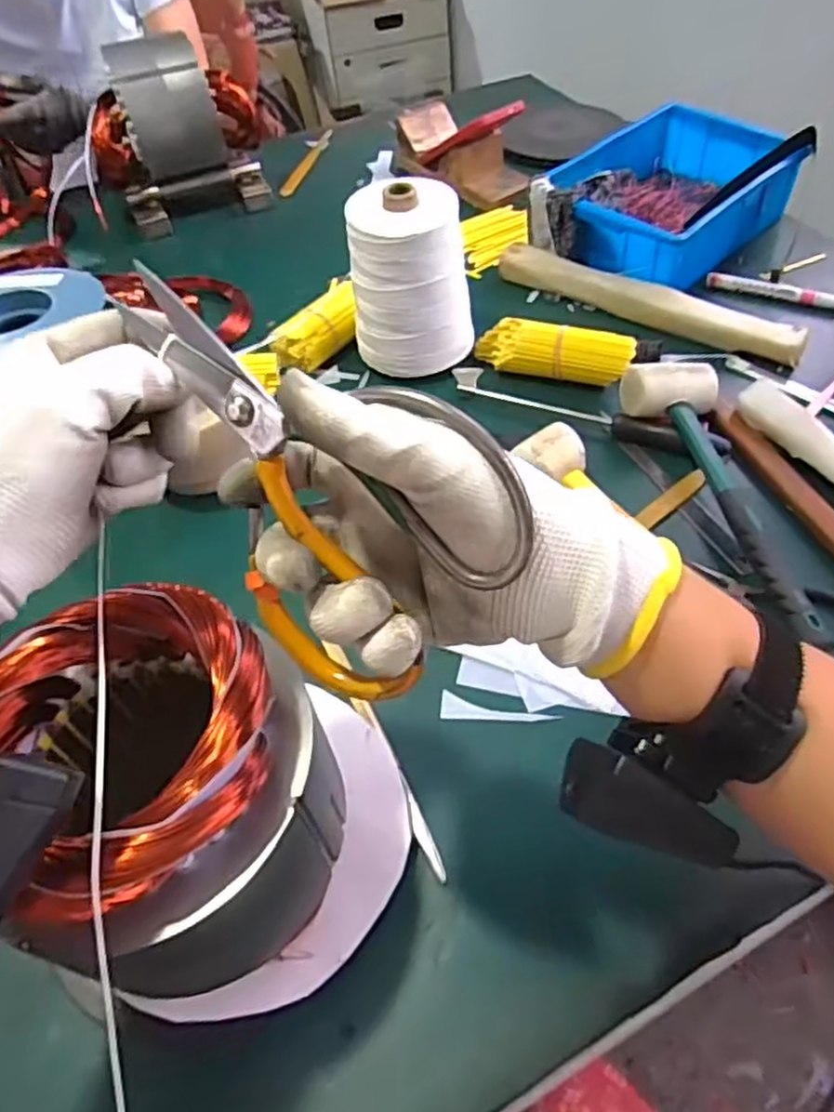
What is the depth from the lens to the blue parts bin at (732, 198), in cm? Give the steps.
Edge pixels: (549, 179), (797, 179)
Real size across the view: about 29.5 cm
Size in the image = 797 - 549 = 248 px
Focal length: about 730 px
Depth = focal length * real size / size in the image = 730 * 29.5 / 248 = 86.8 cm
